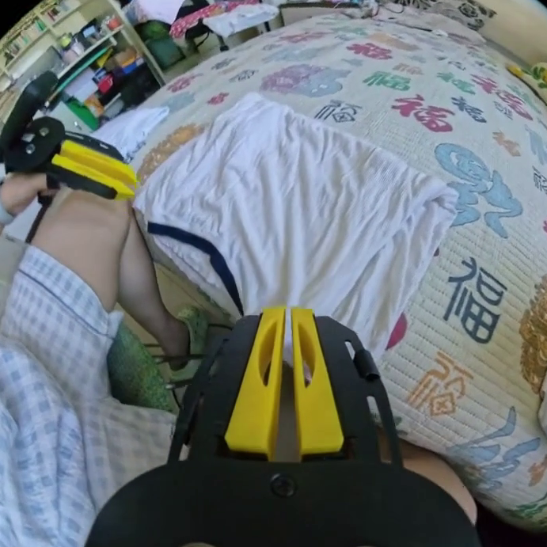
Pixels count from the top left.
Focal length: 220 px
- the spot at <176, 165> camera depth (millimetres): 296
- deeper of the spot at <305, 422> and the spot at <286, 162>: spot at <286, 162>
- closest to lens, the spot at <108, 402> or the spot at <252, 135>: spot at <108, 402>
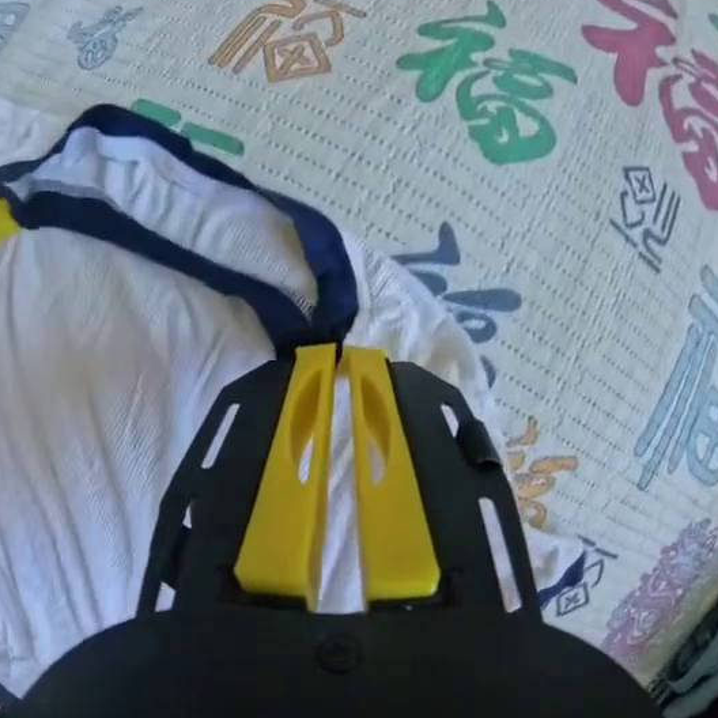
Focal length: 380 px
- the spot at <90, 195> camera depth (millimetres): 140
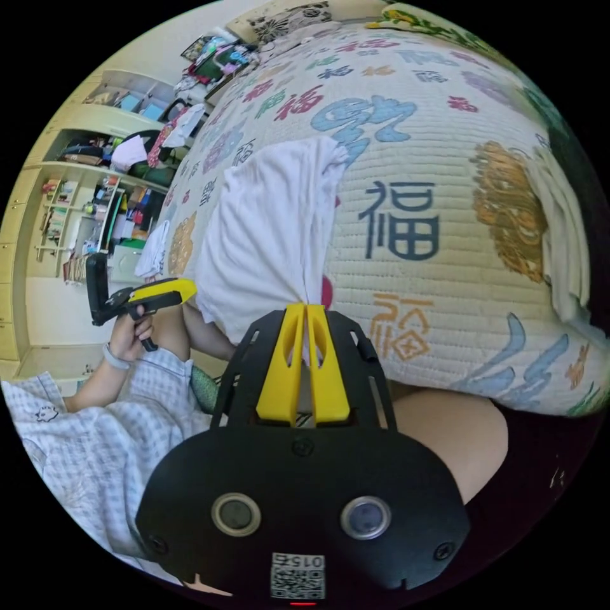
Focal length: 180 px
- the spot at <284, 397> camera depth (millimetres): 64
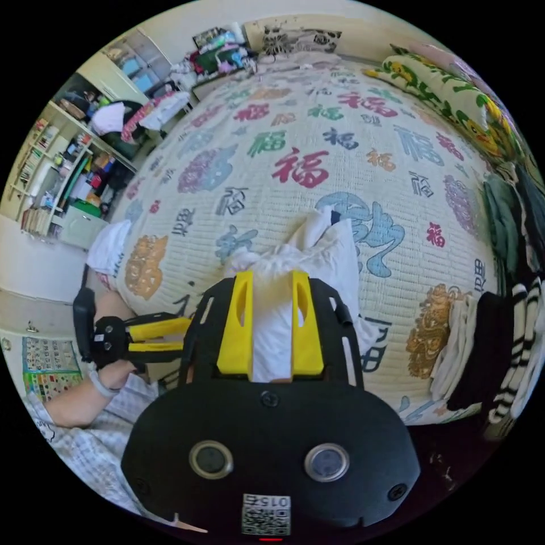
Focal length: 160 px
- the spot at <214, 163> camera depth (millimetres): 275
